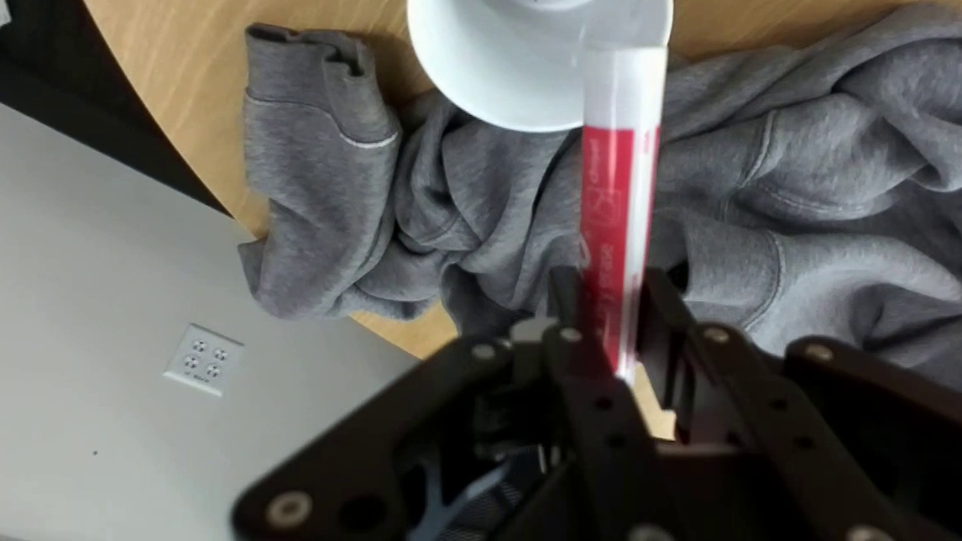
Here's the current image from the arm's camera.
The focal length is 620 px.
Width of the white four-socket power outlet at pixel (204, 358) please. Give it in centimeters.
11.7
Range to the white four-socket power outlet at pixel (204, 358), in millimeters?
1374
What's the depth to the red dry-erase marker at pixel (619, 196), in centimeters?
14.5
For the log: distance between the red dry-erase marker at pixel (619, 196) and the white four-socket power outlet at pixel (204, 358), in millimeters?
1427
